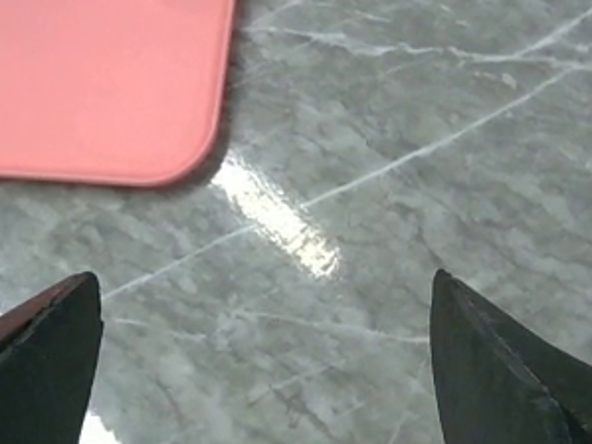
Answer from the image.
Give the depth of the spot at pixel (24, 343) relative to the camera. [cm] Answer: Roughly 10.9cm.
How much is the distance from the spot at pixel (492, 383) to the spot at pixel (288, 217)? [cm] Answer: Roughly 27.7cm.
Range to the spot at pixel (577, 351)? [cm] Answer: Roughly 34.8cm.
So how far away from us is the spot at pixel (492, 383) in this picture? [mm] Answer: Roughly 105mm.
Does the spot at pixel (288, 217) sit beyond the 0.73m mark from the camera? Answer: No.
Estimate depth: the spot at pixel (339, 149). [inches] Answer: Roughly 15.2in.
